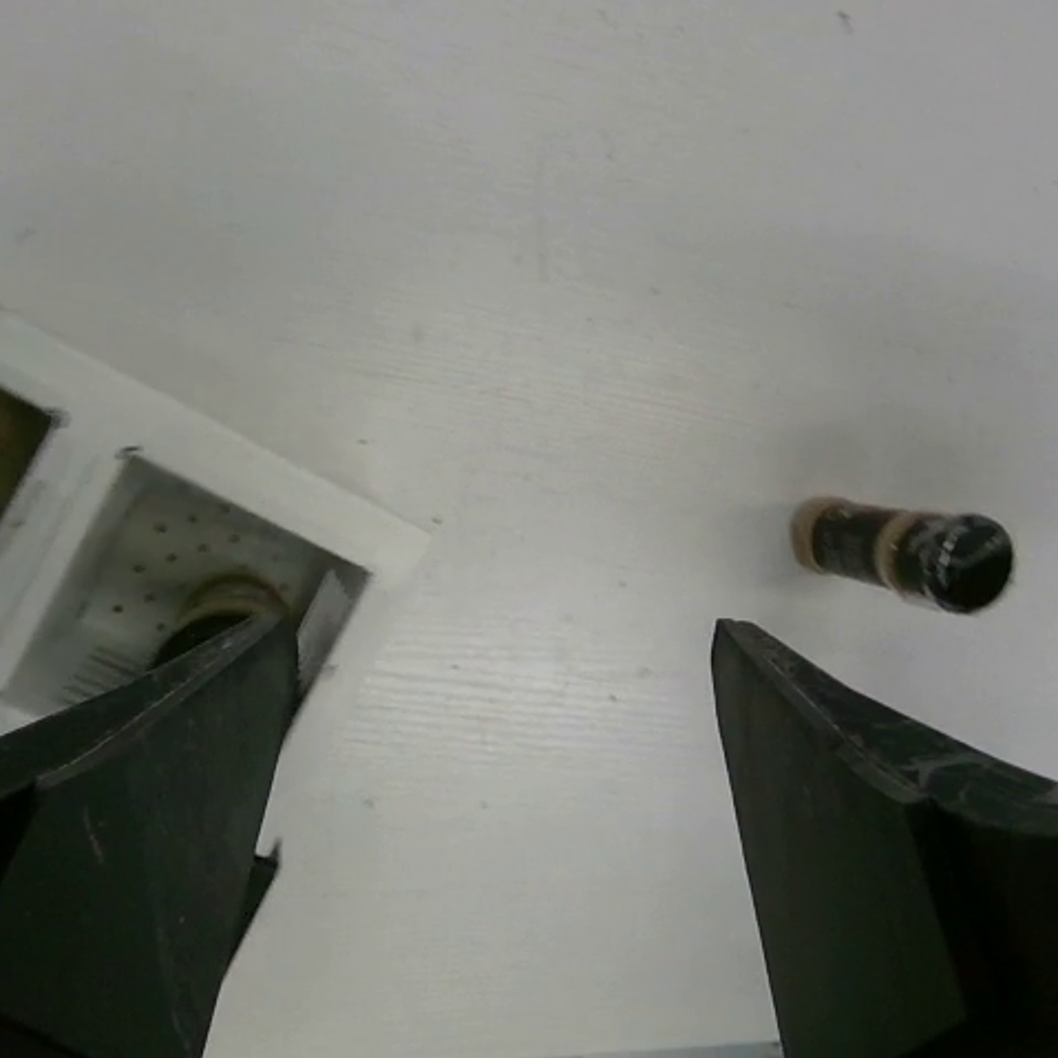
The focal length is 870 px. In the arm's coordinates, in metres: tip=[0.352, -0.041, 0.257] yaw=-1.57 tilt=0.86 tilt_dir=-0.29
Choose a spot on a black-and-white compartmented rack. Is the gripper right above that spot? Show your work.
Black-and-white compartmented rack: at (85, 453)
Where the gripper would land: (394, 570)
Offset right in the picture ≈ -0.082 m
Offset up in the picture ≈ 0.033 m
Picture right, in the arm's axes = (cos(yaw), sin(yaw)) = (cos(-1.57), sin(-1.57)) = (0.001, -1.000)
Picture up, in the arm's axes = (-sin(yaw), cos(yaw)) = (1.000, 0.001)
Move = offset right × picture right + offset up × picture up = -0.082 × (0.001, -1.000) + 0.033 × (1.000, 0.001) = (0.033, 0.082) m
New position = tip + move = (0.352, -0.041) + (0.033, 0.082) = (0.385, 0.041) m
Length of the move = √(0.033² + 0.082²) = 0.088 m
Lined up (within 0.02 m)? 0.088 ≥ 0.02, so no
